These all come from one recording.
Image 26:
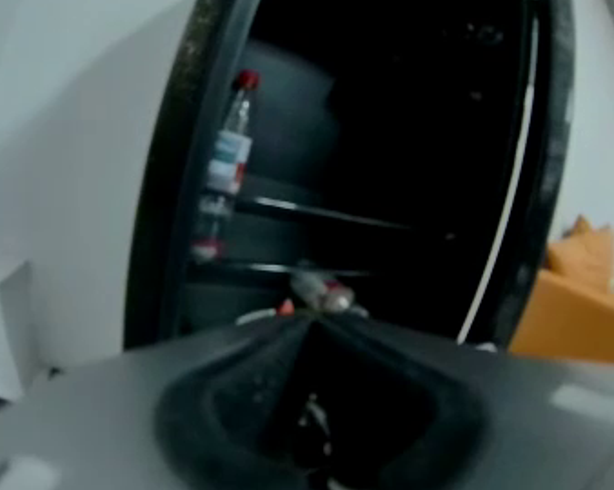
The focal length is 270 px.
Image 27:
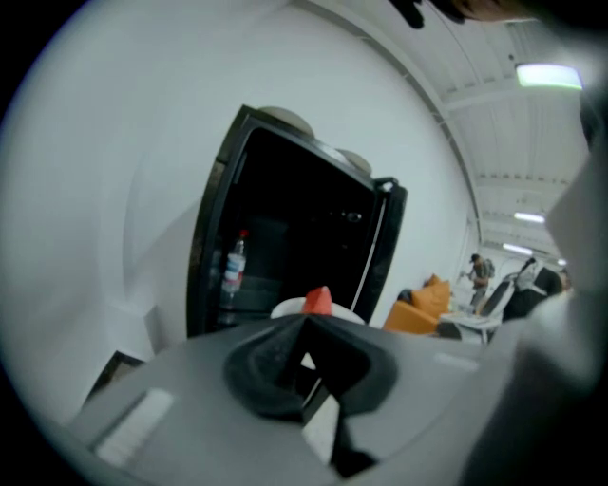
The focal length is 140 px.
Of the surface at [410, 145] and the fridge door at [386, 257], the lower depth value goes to the fridge door at [386, 257].
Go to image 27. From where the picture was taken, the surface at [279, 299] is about 60.4 cm away.
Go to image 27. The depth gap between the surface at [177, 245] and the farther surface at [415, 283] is 73.1 cm.
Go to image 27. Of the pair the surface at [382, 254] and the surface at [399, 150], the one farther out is the surface at [399, 150].
